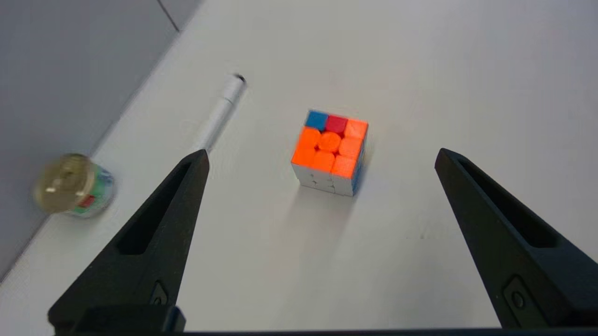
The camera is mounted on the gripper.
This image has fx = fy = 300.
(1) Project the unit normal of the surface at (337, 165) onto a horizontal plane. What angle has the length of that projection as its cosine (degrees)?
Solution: 89
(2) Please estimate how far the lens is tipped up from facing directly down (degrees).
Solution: 25
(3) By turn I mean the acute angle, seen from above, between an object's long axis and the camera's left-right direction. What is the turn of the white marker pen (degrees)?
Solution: 66
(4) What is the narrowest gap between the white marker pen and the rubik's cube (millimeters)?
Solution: 113
